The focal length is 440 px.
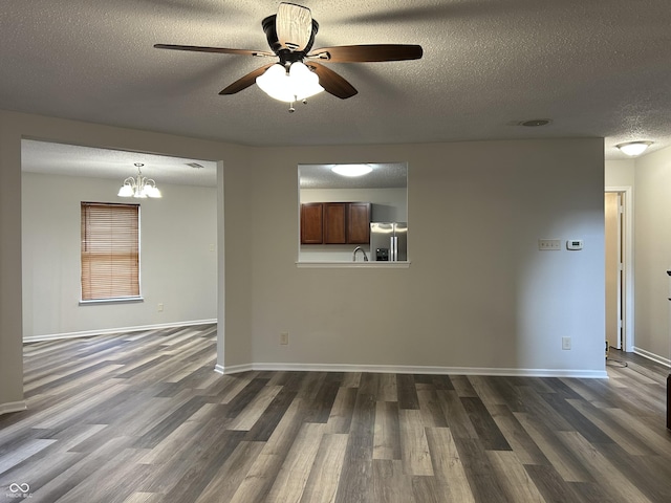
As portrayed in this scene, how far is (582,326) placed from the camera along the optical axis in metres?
4.36

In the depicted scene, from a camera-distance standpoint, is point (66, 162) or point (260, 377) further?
point (66, 162)

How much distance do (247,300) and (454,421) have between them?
2426 millimetres

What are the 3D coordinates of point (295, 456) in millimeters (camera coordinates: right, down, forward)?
(-245, 1244, 2670)

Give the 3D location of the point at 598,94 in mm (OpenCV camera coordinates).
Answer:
(1806, -1078, 3025)

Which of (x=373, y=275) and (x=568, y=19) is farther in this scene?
(x=373, y=275)

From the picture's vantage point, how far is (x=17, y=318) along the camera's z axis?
3.48m

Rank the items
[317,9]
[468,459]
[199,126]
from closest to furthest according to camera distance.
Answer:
[317,9] < [468,459] < [199,126]

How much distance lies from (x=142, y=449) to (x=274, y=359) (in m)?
1.98

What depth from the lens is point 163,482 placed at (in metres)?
2.36

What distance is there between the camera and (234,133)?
4133 mm

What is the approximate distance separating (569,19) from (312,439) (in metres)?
2.77

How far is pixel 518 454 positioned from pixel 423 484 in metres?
0.73

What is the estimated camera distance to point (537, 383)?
414 cm

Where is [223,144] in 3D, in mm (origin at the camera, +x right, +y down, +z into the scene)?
(-1146, -1103, 4516)

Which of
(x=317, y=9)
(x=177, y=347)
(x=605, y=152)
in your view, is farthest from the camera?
(x=177, y=347)

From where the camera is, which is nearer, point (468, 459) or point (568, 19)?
point (568, 19)

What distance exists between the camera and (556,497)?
221cm

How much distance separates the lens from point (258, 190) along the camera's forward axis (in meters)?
4.70

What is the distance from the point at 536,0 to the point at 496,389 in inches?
124

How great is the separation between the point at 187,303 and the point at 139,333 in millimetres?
948

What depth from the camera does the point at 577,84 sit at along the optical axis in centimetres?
284

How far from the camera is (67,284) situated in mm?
6484
